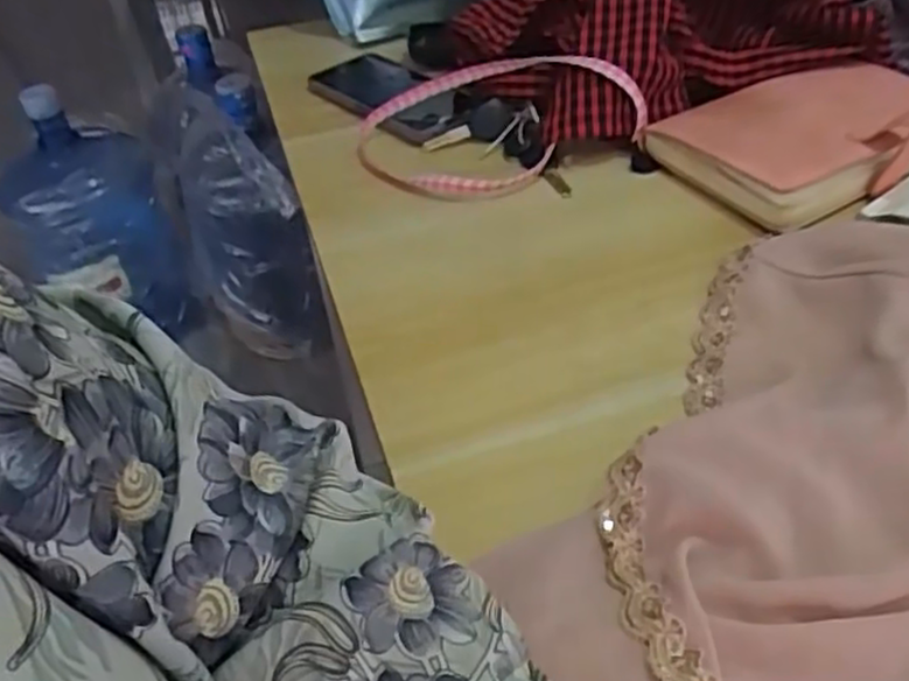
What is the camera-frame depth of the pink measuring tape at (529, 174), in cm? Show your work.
Edges: (361, 166), (638, 86)
Physical size across the line of sight ≈ 22.5 cm
Size in the image = √((638 - 361)² + (166 - 86)²) = 288 px
Focal length ≈ 850 px
Distance = focal length · physical size / size in the image = 850 · 22.5 / 288 = 66.4 cm
